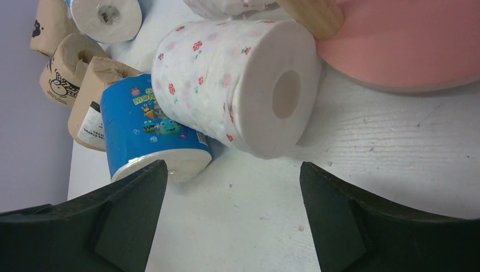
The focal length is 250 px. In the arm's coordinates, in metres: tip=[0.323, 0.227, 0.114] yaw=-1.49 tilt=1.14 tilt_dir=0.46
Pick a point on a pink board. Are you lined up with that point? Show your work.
Pink board: pixel (404, 46)
Going straight down, the gripper lands at: (305, 166)
Offset right in the picture ≈ 0.087 m
Offset up in the picture ≈ 0.081 m
Picture right, in the arm's axes = (cos(yaw), sin(yaw)) = (cos(-1.49), sin(-1.49)) = (0.081, -0.997)
Picture up, in the arm's axes = (-sin(yaw), cos(yaw)) = (0.997, 0.081)
Move = offset right × picture right + offset up × picture up = 0.087 × (0.081, -0.997) + 0.081 × (0.997, 0.081) = (0.088, -0.080) m
Target = tip + move = (0.323, 0.227) + (0.088, -0.080) = (0.411, 0.147) m
Distance to move = √(0.088² + (-0.080)²) = 0.119 m
Lined up (within 0.02 m)? 0.119 ≥ 0.02, so no
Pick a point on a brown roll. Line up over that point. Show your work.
Brown roll: pixel (107, 71)
Going straight down, the gripper lands at: (305, 166)
Offset right in the picture ≈ -0.254 m
Offset up in the picture ≈ 0.134 m
Picture right, in the arm's axes = (cos(yaw), sin(yaw)) = (cos(-1.49), sin(-1.49)) = (0.081, -0.997)
Picture up, in the arm's axes = (-sin(yaw), cos(yaw)) = (0.997, 0.081)
Move = offset right × picture right + offset up × picture up = -0.254 × (0.081, -0.997) + 0.134 × (0.997, 0.081) = (0.113, 0.264) m
Target = tip + move = (0.323, 0.227) + (0.113, 0.264) = (0.436, 0.491) m
Distance to move = √(0.113² + 0.264²) = 0.287 m
Lined up to begin with (within 0.02 m)? 0.287 ≥ 0.02, so no
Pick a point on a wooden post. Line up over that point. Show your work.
Wooden post: pixel (317, 13)
Going straight down, the gripper lands at: (305, 166)
Offset right in the picture ≈ 0.039 m
Offset up in the picture ≈ 0.108 m
Picture right, in the arm's axes = (cos(yaw), sin(yaw)) = (cos(-1.49), sin(-1.49)) = (0.081, -0.997)
Picture up, in the arm's axes = (-sin(yaw), cos(yaw)) = (0.997, 0.081)
Move = offset right × picture right + offset up × picture up = 0.039 × (0.081, -0.997) + 0.108 × (0.997, 0.081) = (0.111, -0.030) m
Target = tip + move = (0.323, 0.227) + (0.111, -0.030) = (0.434, 0.197) m
Distance to move = √(0.111² + (-0.030)²) = 0.115 m
Lined up to begin with (within 0.02 m)? 0.115 ≥ 0.02, so no
